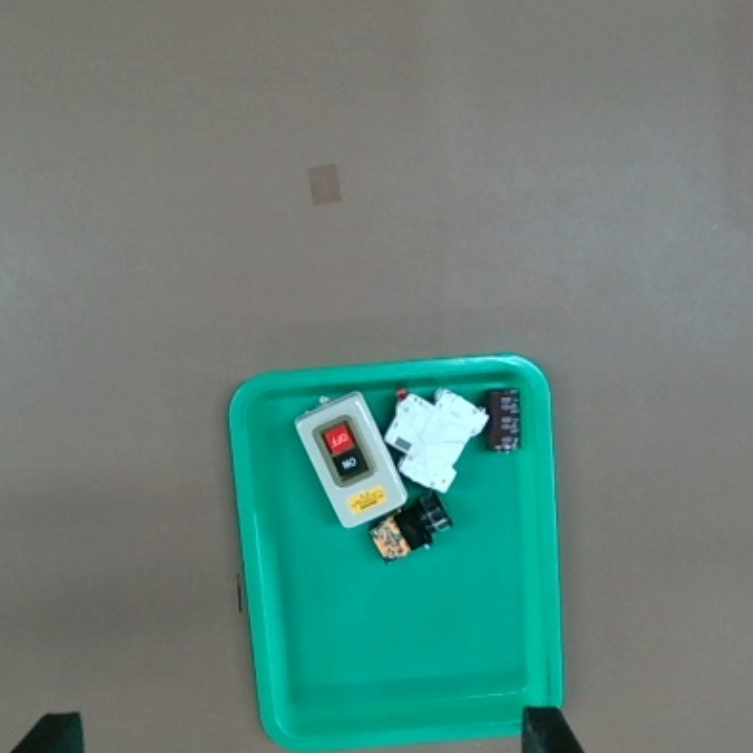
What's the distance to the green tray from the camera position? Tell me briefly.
The green tray appears at a camera distance of 66.1 cm.
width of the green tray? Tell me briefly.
The real width of the green tray is roughly 26.2 cm.
